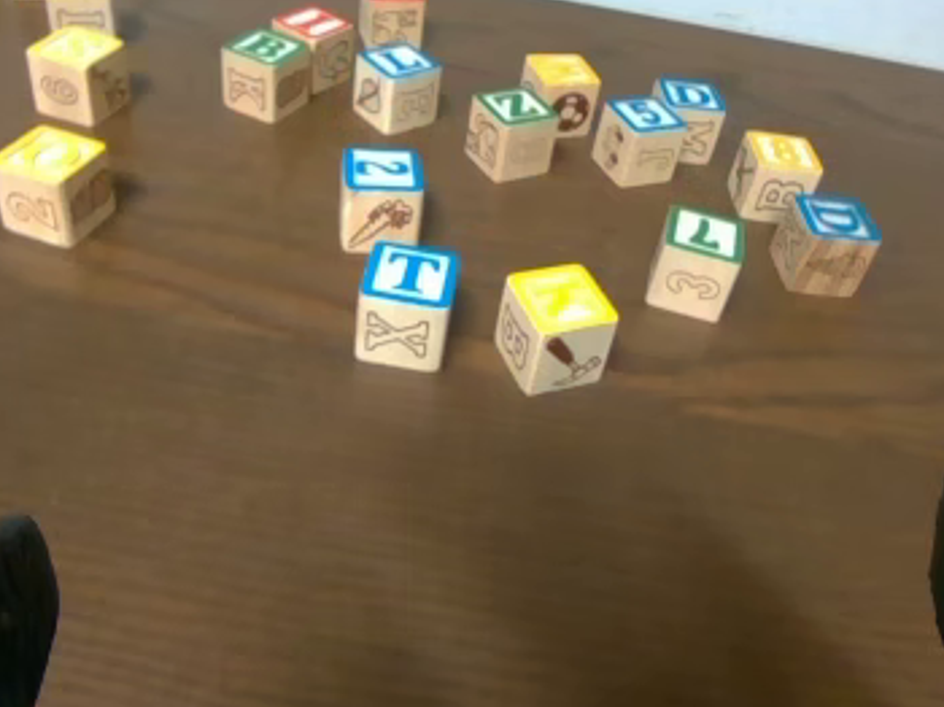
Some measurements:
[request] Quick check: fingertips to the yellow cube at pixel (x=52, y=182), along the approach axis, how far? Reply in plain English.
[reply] Depth-wise, along the approach, the yellow cube at pixel (x=52, y=182) lies in front of the fingers by 0.216 m.
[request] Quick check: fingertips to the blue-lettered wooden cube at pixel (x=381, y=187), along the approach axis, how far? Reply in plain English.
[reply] Depth-wise, along the approach, the blue-lettered wooden cube at pixel (x=381, y=187) lies in front of the fingers by 0.237 m.
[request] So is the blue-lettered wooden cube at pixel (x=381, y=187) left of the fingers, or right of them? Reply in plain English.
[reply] Relative to the end effector, the blue-lettered wooden cube at pixel (x=381, y=187) falls on the left.
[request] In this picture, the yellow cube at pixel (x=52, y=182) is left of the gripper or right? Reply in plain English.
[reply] To grasp the yellow cube at pixel (x=52, y=182), the jaws have to slide left.
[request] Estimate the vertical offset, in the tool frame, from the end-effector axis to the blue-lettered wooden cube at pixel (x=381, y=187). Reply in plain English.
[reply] The TCP, moving up or down in the gripper's own frame to center on the blue-lettered wooden cube at pixel (x=381, y=187), needs to go 0.035 m down.
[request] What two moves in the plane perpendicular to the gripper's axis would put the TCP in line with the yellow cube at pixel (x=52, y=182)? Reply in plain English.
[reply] In the end effector's frame, pointing the fingers straight at the yellow cube at pixel (x=52, y=182) calls for a shift of 0.152 m left and 0.026 m down.
